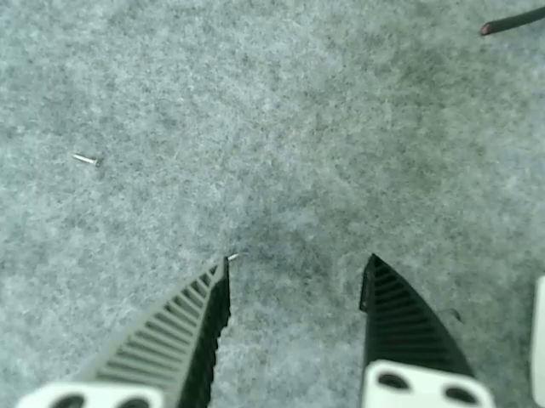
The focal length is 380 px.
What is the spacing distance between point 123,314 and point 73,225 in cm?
3.9

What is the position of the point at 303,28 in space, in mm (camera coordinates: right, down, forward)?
(12, -62, 136)

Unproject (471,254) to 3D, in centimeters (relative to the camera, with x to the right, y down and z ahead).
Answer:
(7.6, 1.9, 14.7)

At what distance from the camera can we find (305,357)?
5.93 inches

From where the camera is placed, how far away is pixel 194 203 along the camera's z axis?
0.469ft

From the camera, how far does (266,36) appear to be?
136 mm

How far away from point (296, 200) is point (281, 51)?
5.3cm

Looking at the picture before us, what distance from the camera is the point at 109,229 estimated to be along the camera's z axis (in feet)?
0.471

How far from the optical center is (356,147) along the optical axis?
0.141m

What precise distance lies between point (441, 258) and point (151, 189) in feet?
0.368

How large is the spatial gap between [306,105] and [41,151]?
0.098 m

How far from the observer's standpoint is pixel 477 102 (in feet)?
0.458

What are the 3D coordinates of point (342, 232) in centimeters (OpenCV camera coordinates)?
(2.7, 1.0, 14.5)

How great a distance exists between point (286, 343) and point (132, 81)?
11.3 centimetres

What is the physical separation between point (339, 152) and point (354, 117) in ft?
0.045

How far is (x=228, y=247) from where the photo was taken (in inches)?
5.74

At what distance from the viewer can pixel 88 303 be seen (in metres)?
0.147

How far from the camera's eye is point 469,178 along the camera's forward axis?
0.143 m
